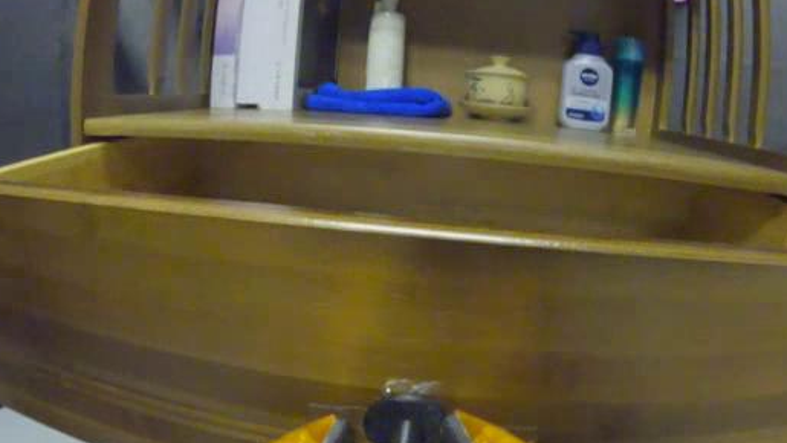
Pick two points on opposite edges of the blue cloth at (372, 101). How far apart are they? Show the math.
True size ≈ 14.5 cm
Opposite edges: (304, 99), (450, 104)
Size in the image = √((450 − 304)² + (104 − 99)²) = 146 px
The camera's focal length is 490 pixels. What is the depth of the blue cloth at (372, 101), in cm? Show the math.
Distance from the camera = focal length × true size / size in the image = 490 × 14.5 / 146 = 48.7 cm
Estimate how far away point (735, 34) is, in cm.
34.5
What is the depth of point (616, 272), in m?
0.12
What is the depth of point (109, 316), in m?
0.14
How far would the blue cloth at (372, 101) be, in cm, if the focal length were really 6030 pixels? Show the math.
Distance from the camera = focal length × true size / size in the image = 6030 × 14.5 / 146 = 598.9 cm
